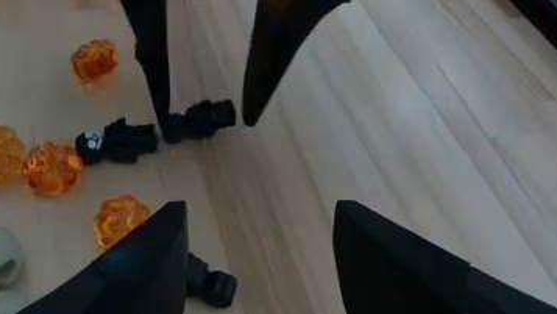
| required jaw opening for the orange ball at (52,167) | 2 centimetres |
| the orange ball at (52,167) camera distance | 20 centimetres |
